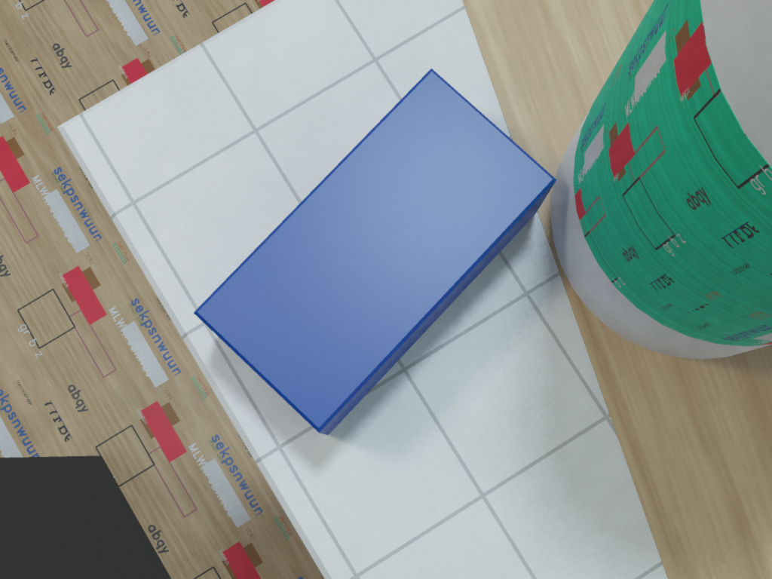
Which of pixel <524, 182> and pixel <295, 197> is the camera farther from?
Pixel <295, 197>.
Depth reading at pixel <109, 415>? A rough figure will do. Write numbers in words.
One hundred seven centimetres.
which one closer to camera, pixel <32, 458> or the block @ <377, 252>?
The block @ <377, 252>.
